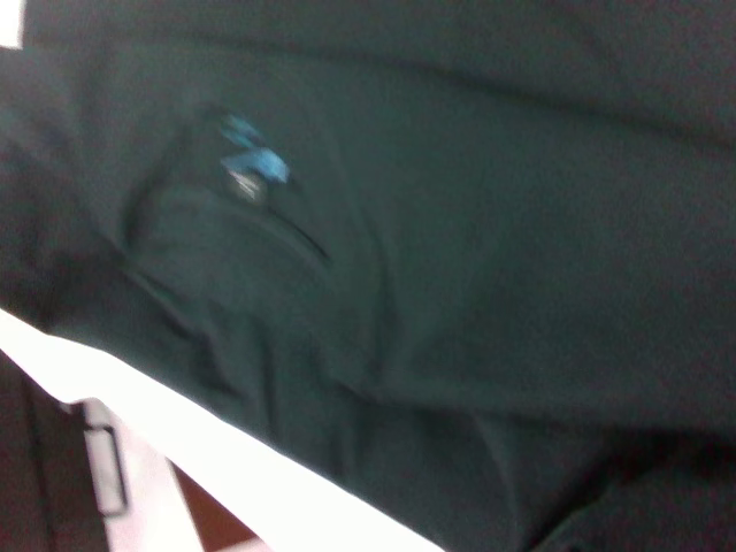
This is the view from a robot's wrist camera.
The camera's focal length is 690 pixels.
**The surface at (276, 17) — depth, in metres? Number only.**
0.330

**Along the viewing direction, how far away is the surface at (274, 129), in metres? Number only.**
0.336

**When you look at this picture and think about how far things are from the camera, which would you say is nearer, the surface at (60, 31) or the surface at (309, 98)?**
surface at (309, 98)

